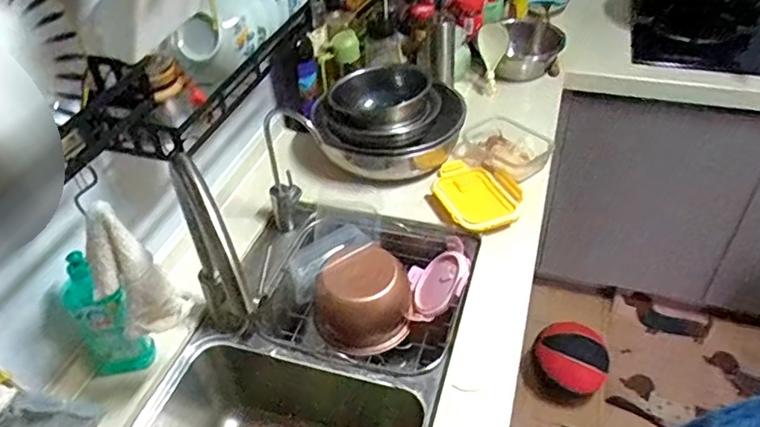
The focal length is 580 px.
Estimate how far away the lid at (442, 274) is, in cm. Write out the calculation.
Edge pixels: (405, 316), (471, 262)
True size ≈ 14.6 cm
Size in pixels = √((471 - 405)² + (316 - 262)²) = 85 px
Depth = focal length × true size / size in pixels = 580 × 14.6 / 85 = 99.6 cm
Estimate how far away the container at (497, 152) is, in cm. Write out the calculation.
Edge pixels: (463, 131), (546, 163)
True size ≈ 18.1 cm
Size in pixels = √((546 - 463)² + (163 - 131)²) = 89 px
Depth = focal length × true size / size in pixels = 580 × 18.1 / 89 = 118.0 cm
